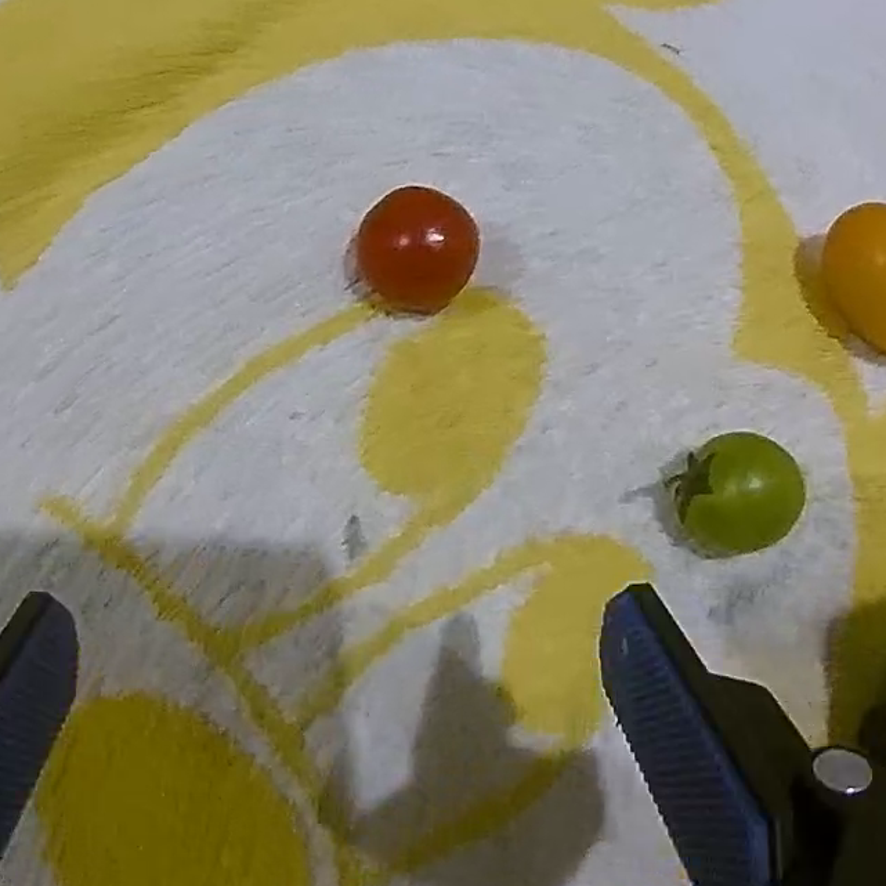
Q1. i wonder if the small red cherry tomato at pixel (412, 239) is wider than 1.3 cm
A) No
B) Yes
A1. B

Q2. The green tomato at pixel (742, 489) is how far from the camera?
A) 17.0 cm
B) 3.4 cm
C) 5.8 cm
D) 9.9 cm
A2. A

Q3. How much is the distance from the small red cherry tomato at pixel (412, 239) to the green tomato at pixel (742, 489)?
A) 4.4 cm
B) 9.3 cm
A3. B

